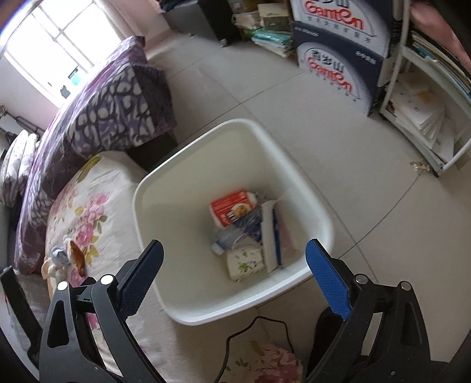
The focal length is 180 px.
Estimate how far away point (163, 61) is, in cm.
109.0
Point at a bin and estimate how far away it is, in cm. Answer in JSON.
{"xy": [188, 183], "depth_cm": 30.4}
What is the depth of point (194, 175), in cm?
29.5
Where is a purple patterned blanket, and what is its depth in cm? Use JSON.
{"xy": [103, 109], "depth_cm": 35.7}
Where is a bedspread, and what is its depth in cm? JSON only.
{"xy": [97, 206], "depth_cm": 29.6}
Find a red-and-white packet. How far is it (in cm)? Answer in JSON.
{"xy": [232, 206], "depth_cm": 38.5}
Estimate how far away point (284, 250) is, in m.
0.39
